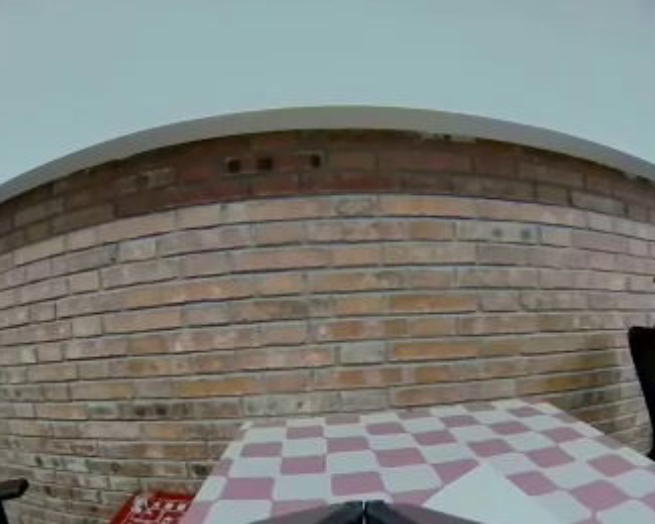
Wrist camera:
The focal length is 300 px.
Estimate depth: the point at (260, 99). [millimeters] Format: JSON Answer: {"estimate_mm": 623}
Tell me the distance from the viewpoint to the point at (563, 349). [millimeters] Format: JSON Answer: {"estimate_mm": 683}
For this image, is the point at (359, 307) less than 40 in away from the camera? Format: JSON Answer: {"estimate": true}
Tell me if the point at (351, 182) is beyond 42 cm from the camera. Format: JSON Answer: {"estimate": true}
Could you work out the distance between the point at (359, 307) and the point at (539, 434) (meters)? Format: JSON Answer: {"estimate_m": 0.490}
